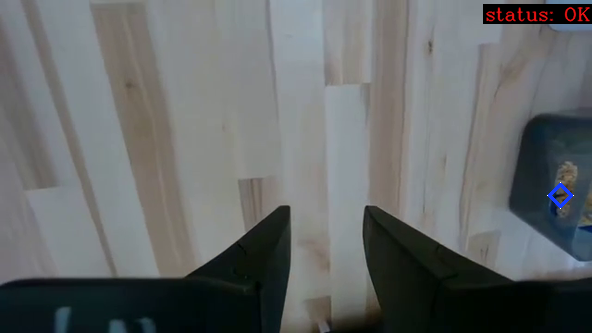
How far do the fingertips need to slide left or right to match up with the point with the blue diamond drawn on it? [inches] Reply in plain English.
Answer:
It's 10 inches right.
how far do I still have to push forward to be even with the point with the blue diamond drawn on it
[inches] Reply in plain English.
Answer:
7 inches in the pointing direction.
